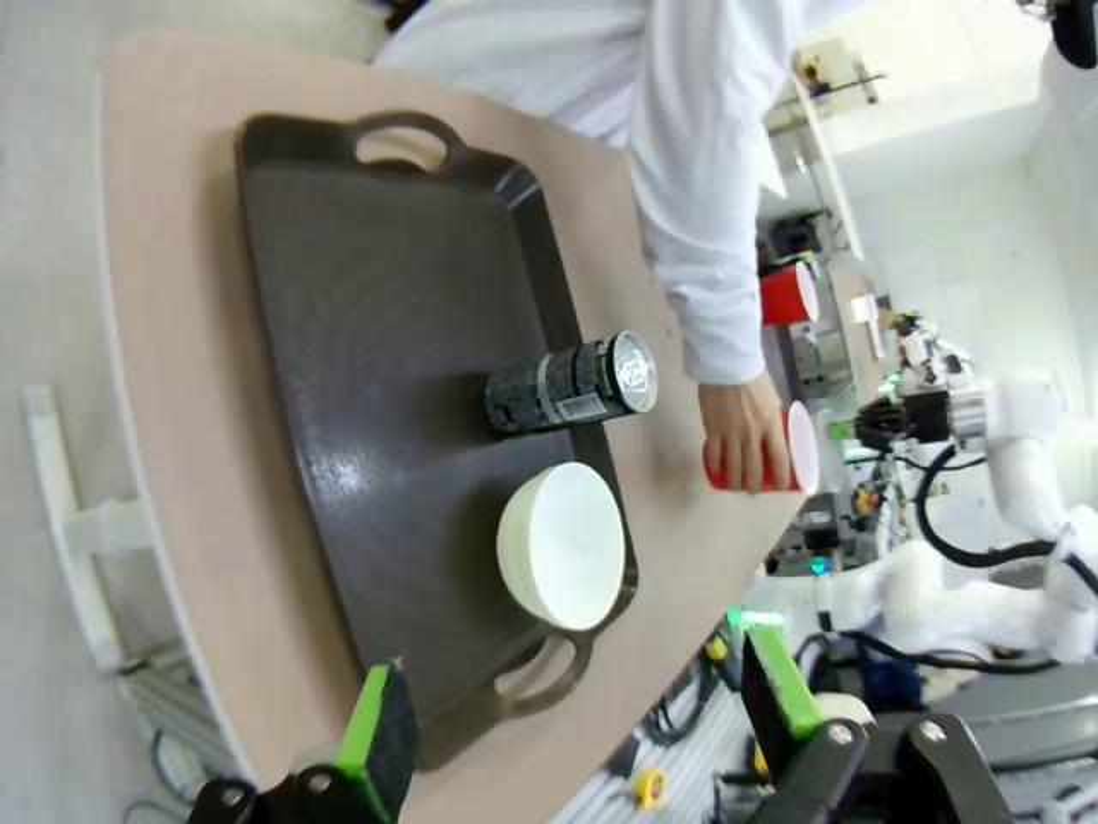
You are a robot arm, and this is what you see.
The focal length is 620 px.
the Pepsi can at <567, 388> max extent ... 0.118 metres
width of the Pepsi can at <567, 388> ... 0.046 metres
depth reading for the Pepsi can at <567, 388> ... 0.380 metres
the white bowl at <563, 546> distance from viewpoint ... 0.401 metres
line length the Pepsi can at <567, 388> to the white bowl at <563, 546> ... 0.104 metres
